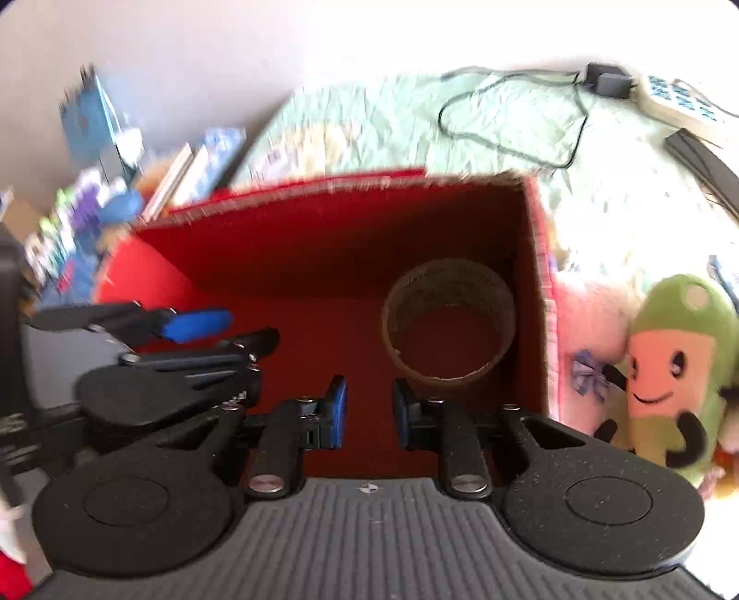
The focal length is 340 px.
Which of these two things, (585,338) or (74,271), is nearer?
(585,338)

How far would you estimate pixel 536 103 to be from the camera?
0.35 meters

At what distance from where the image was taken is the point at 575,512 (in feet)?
0.14

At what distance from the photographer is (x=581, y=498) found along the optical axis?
4.5 centimetres

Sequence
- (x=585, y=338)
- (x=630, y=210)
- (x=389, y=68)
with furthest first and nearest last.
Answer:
(x=389, y=68) > (x=630, y=210) > (x=585, y=338)

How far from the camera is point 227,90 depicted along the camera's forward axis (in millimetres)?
463

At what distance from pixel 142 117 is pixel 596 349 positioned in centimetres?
73.8

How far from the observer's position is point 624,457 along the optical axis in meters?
0.05

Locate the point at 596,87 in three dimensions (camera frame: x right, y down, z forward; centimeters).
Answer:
(30.2, -28.3, 31.9)

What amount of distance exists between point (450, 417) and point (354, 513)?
4.5cm

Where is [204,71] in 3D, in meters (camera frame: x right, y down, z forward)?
(-0.272, -0.373, 0.426)

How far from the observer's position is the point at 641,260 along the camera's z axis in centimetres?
22.4

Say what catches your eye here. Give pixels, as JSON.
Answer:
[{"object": "green plush toy", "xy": [674, 369]}, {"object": "open cardboard box", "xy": [324, 240]}]

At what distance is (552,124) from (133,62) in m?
0.65

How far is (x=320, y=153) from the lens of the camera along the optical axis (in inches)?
15.39

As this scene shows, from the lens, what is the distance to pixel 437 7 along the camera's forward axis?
0.35 meters

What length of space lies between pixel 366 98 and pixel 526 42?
0.27 meters
